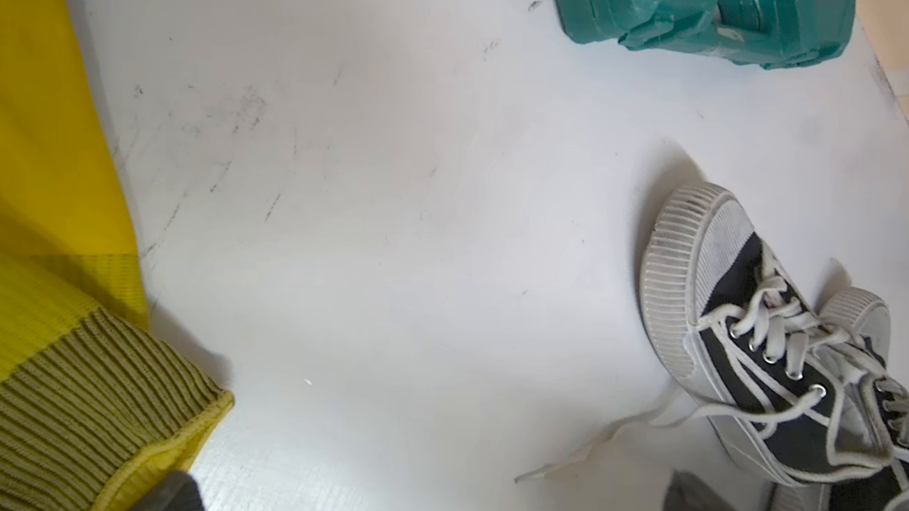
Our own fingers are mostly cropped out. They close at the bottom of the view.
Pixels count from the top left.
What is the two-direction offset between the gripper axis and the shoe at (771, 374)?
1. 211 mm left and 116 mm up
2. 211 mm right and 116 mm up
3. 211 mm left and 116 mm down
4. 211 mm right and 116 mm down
4
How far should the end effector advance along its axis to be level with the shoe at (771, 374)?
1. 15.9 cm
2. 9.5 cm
1
